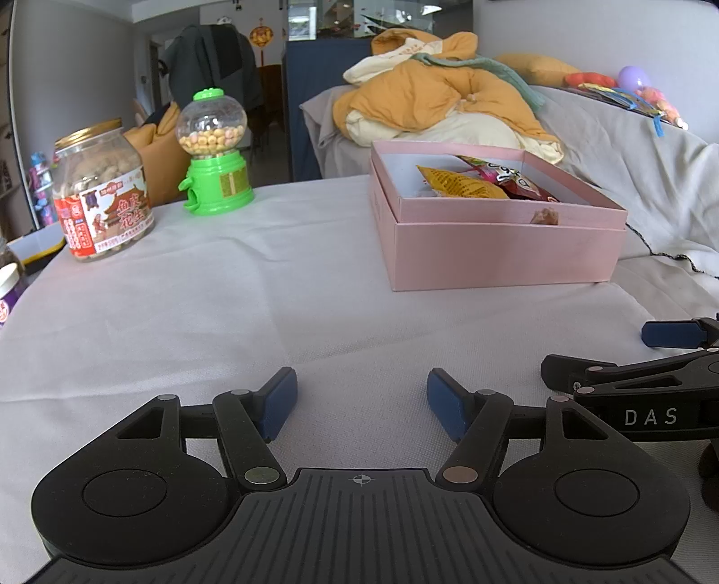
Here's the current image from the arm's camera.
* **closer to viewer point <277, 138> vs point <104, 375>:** Point <104, 375>.
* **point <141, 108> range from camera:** 2.506 metres.
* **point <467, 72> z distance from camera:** 0.943 metres.
